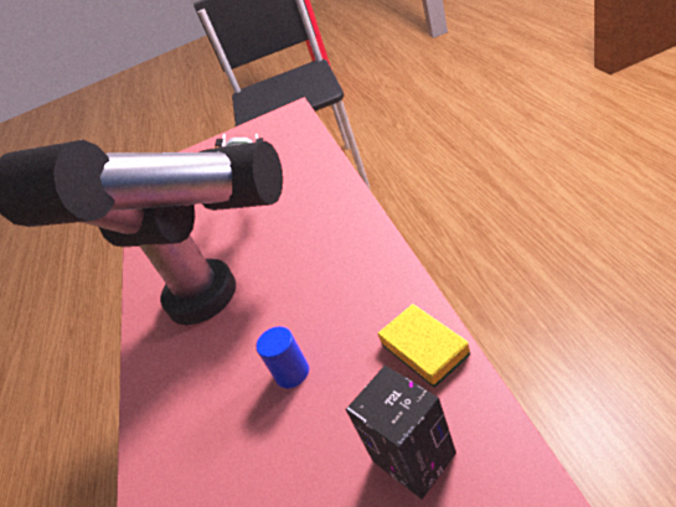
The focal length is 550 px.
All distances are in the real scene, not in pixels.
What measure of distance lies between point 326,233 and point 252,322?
0.699 ft

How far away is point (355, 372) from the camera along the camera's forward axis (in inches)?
28.98

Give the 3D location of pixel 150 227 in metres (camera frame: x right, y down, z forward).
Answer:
(-0.264, -0.036, 0.767)

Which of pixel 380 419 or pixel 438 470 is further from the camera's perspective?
pixel 438 470

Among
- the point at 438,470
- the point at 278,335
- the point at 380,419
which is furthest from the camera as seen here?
the point at 278,335

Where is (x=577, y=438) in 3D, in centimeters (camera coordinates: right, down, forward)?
(57.8, 44.8, 135.4)

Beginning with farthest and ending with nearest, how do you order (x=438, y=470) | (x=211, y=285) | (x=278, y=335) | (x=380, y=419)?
(x=211, y=285) → (x=278, y=335) → (x=438, y=470) → (x=380, y=419)

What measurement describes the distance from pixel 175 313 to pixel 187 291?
0.130 feet

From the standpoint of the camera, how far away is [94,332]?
86.25 inches

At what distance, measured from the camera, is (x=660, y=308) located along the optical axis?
60.72 inches

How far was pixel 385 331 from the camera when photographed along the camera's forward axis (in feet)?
2.420

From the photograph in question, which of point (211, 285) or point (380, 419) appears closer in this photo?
point (380, 419)

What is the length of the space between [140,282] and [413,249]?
1169 millimetres

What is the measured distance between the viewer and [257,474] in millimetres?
670

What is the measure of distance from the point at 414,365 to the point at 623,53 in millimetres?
2289

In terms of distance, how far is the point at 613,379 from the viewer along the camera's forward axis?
143.3 centimetres

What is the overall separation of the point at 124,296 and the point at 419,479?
0.665 meters

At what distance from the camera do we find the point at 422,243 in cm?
201.1

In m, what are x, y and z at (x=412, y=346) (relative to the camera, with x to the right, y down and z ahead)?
(0.094, 0.119, 0.707)

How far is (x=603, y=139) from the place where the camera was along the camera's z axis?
2.138m

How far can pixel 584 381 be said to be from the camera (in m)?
1.453

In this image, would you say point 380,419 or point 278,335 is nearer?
point 380,419

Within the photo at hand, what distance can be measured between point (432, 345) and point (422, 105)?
2.228 metres
